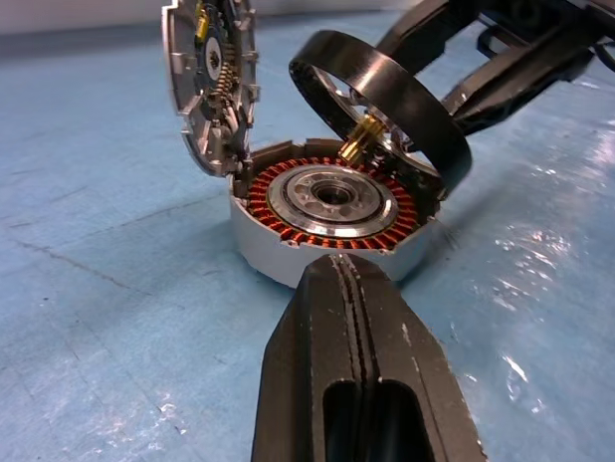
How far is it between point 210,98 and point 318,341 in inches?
4.59

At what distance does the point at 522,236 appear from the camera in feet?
0.721

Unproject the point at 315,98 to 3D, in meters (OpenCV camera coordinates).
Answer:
(0.004, -0.061, 0.183)

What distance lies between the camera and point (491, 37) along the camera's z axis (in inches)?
7.09

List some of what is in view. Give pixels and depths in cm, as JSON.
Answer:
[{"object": "motor housing", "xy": [284, 255], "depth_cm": 15.1}]

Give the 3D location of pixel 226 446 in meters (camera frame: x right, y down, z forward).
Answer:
(-0.025, 0.066, 0.119)

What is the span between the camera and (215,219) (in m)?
0.209

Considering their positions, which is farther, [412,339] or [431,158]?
[431,158]

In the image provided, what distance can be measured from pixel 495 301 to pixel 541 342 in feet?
0.082

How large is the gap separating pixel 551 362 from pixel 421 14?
0.154 meters

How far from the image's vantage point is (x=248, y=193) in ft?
0.586

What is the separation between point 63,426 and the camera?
0.399 ft

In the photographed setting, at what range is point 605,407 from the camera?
0.141 metres

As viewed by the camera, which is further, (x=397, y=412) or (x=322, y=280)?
(x=322, y=280)

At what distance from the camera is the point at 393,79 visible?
126 millimetres

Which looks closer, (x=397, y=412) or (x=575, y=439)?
(x=397, y=412)

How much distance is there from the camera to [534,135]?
328 mm

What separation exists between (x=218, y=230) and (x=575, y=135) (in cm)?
31.1
